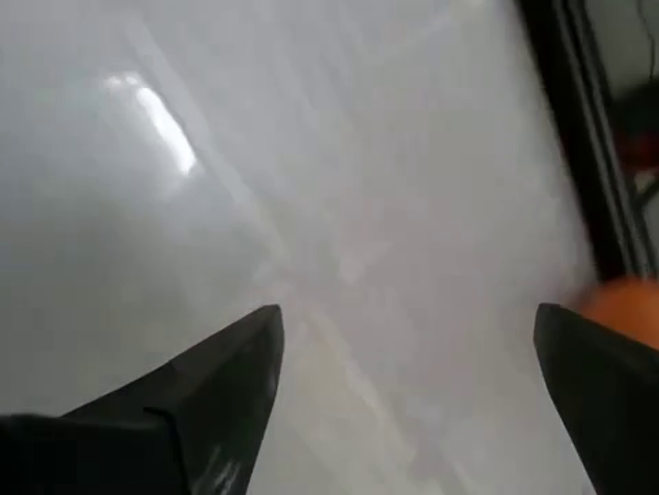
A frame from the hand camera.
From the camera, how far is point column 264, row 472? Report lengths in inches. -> 7.7
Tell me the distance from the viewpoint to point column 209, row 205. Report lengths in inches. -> 7.0
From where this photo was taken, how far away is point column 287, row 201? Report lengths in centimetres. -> 19.1
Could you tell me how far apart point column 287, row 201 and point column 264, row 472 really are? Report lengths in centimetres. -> 11.8
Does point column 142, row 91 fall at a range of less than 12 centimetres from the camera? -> Nope
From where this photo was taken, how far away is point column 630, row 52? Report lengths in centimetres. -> 158.7
